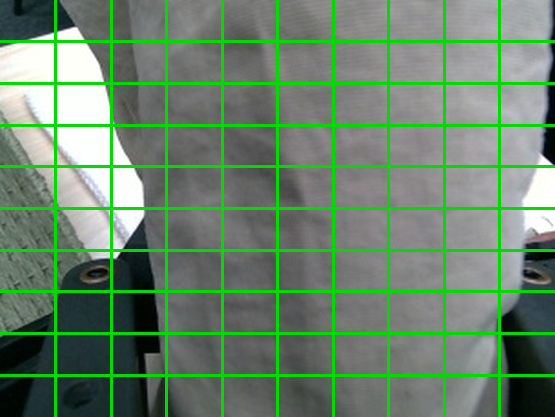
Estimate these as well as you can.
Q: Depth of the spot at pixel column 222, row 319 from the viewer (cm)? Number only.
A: 6.0
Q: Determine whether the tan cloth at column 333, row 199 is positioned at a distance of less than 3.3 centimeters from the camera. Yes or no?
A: No.
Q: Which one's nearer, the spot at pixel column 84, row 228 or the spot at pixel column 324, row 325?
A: spot at pixel column 324, row 325
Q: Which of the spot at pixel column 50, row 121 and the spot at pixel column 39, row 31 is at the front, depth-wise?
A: spot at pixel column 50, row 121
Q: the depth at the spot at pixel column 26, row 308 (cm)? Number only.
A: 28.1
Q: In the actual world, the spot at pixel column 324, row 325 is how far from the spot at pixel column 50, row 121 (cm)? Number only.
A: 38.8
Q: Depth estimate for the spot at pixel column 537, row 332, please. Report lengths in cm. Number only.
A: 6.6
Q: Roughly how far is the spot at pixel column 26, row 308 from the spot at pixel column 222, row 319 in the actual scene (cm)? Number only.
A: 28.8
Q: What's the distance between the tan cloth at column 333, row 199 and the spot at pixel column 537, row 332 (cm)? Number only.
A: 4.3
